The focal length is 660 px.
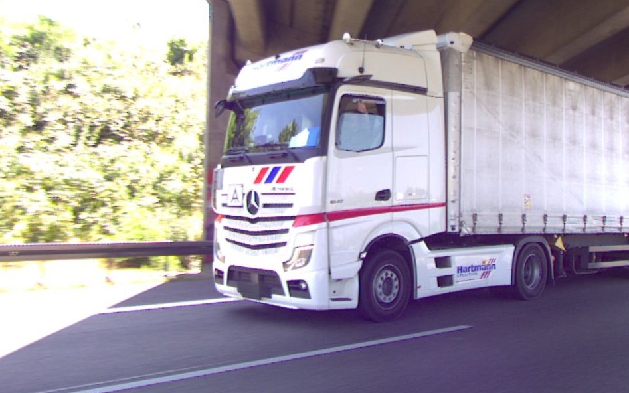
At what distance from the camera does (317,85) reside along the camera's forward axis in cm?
897

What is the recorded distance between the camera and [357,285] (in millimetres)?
8711

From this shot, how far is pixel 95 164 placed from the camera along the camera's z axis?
18.3 metres

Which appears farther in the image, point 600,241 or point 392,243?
point 600,241

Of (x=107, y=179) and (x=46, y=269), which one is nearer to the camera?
(x=46, y=269)

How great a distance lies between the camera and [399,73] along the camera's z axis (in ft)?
29.8

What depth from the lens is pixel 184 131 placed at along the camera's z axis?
21849mm

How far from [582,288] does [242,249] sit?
6.85 meters

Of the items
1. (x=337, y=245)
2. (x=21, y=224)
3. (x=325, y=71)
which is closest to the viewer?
(x=337, y=245)

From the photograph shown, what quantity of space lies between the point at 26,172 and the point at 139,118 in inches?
209

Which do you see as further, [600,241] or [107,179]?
[107,179]

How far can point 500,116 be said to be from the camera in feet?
34.6

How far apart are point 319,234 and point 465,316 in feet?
7.73

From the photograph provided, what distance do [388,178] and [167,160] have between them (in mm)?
12673

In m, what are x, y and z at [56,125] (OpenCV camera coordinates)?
(-7.69, -2.02, 19.61)

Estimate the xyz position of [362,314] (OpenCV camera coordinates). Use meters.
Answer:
(0.67, 1.59, 9.23)

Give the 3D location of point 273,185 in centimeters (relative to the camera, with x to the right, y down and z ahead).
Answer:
(-58, -15, 926)

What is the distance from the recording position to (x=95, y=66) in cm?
2254

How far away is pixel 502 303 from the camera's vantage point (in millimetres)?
10442

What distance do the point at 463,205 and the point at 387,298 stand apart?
7.09 feet

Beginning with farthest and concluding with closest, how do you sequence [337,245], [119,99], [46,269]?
[119,99] > [46,269] > [337,245]

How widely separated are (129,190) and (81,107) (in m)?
3.74

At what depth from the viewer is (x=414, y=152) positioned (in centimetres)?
926
